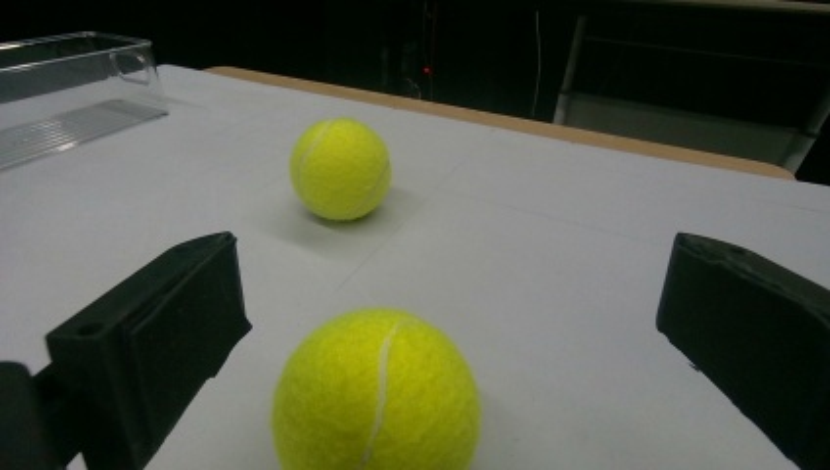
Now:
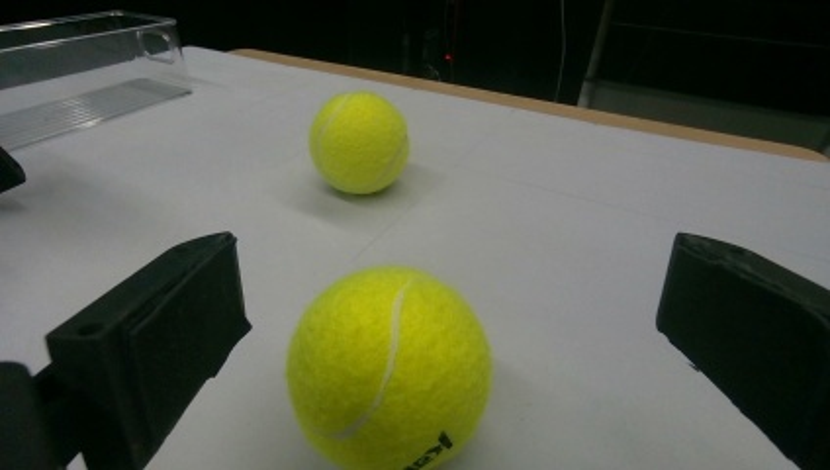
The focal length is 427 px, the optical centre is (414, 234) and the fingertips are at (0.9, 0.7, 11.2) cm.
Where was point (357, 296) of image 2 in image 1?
[343, 345]
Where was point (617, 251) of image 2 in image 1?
[596, 274]
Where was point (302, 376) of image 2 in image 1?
[288, 430]
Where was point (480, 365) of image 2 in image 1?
[469, 410]
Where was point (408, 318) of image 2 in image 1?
[395, 367]
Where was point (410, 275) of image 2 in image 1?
[396, 319]
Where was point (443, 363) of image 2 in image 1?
[432, 412]
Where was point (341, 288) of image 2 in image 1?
[327, 335]
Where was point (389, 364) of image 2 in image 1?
[378, 417]
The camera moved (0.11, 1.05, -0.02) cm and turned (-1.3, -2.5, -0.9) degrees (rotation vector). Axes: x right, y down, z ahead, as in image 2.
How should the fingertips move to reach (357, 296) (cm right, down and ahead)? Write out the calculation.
Match in image 1: (343, 345)
Lens distortion: small
Corrected for the turn = (343, 345) rotated by (1.3, 2.5, 0.9) degrees = (361, 333)
Disparity in y = 333 − 296 = 37 px
Pixels from centre = 333 − 234 = 99 px
Depth = (focal length × move down − pixels from centre × move ahead) / disparity = (427 × 1.05 − 99 × (-0.02)) / 37 = (448.35 − (-1.98)) / 37 = 450.33 / 37 = 12.2 cm
Right of the camera = (x − centre x) × depth / focal length = (357 − 414) × 12.2 / 427 = -1.6 cm
Down from the camera = (y − centre y) × depth / focal length = (296 − 234) × 12.2 / 427 = 1.8 cm
From the fingertips = (right, down, depth) − fingertips = (-1.6, 1.8, 12.2) − (0.9, 0.7, 11.2) = (-2.5, 1.1, 1.0) cm
Between the fingers? maybe
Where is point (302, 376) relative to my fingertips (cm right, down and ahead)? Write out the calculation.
Match in image 1: (288, 430)
Lens distortion: small
Corrected for the turn = (288, 430) rotated by (1.3, 2.5, 0.9) degrees = (306, 414)
Disparity in y = 414 − 376 = 38 px
Pixels from centre = 414 − 234 = 180 px
Depth = (focal length × move down − pixels from centre × move ahead) / disparity = (427 × 1.05 − 180 × (-0.02)) / 38 = (448.35 − (-3.6)) / 38 = 451.95 / 38 = 11.9 cm
Right of the camera = (x − centre x) × depth / focal length = (302 − 414) × 11.9 / 427 = -3.1 cm
Down from the camera = (y − centre y) × depth / focal length = (376 − 234) × 11.9 / 427 = 4.0 cm
From the fingertips = (right, down, depth) − fingertips = (-3.1, 4.0, 11.9) − (0.9, 0.7, 11.2) = (-4.0, 3.3, 0.7) cm
Between the fingers? no
